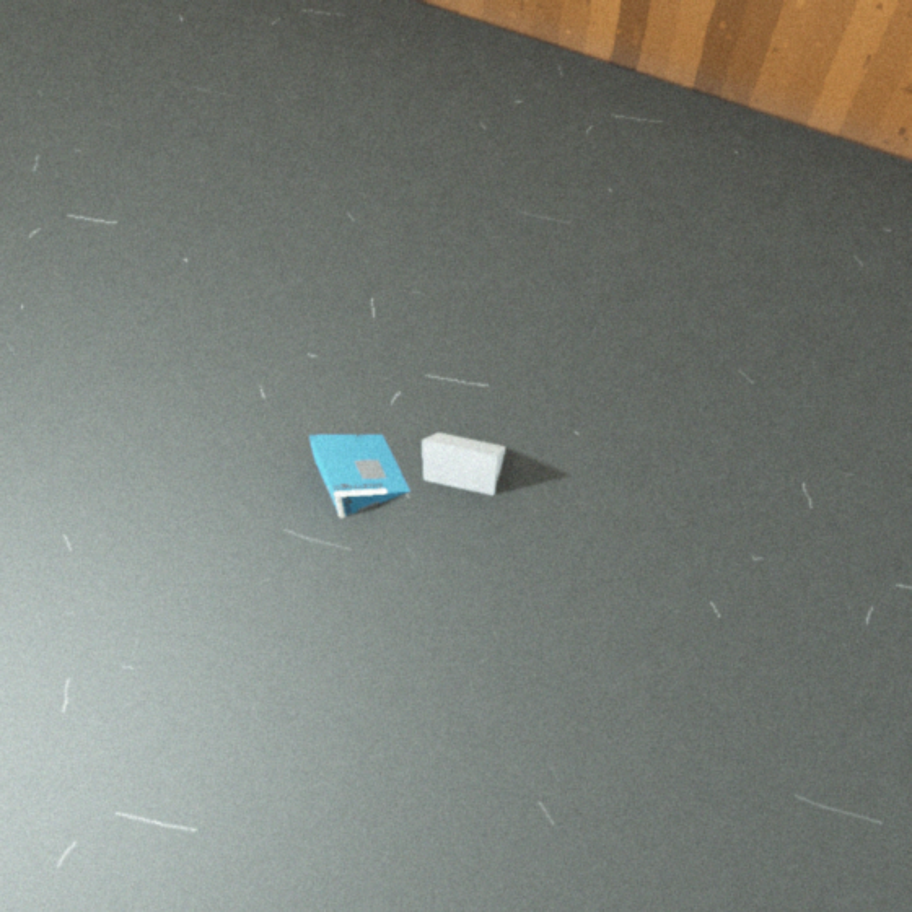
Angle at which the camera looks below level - 58°
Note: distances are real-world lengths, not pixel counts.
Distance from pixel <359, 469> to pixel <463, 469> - 0.070 m
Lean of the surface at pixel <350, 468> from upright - 59°
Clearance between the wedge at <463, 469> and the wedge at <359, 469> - 0.012 m
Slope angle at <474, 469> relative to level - 90°
